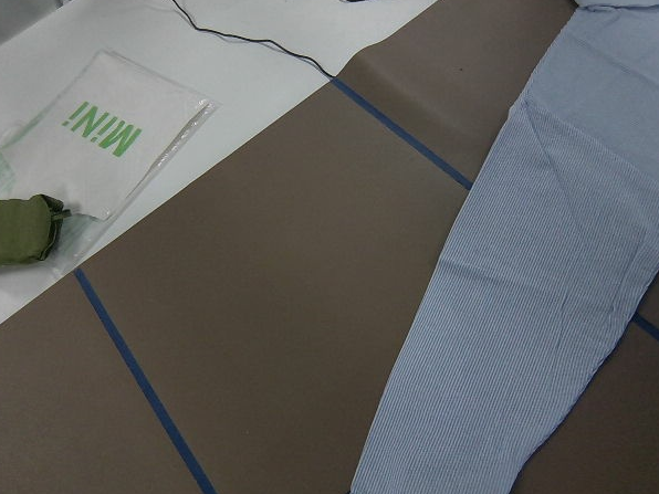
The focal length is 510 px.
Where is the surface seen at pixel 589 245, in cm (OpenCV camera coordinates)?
(26.0, -0.1, 50.8)

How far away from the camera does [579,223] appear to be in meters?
0.521

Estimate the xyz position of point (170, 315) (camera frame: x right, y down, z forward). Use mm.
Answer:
(-172, 74, 560)

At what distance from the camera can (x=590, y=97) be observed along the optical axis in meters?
0.592

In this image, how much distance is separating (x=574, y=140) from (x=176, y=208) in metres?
0.468

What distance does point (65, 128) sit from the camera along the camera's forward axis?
89.1 cm

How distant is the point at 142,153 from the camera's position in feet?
2.731

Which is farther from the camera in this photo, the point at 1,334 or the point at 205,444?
the point at 1,334

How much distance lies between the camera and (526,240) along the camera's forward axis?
0.523 metres

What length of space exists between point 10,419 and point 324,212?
1.300 feet

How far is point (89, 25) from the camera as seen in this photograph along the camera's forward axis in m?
1.015

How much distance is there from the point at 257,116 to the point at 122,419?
1.630 ft

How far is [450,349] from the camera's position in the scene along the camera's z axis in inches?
19.14

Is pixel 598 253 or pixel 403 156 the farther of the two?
pixel 403 156

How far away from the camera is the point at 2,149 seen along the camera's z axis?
89.8cm

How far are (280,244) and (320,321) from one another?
0.342 feet

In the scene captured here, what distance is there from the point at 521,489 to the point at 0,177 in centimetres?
89.5

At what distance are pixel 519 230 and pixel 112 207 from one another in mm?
590

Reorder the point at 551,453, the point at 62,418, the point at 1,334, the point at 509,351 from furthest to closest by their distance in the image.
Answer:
the point at 1,334 > the point at 62,418 > the point at 509,351 > the point at 551,453

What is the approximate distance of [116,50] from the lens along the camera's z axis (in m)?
0.963

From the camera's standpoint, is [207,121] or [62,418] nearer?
[62,418]

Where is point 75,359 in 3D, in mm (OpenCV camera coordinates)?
(-273, 121, 556)

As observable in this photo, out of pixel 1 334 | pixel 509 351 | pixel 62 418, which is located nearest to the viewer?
pixel 509 351
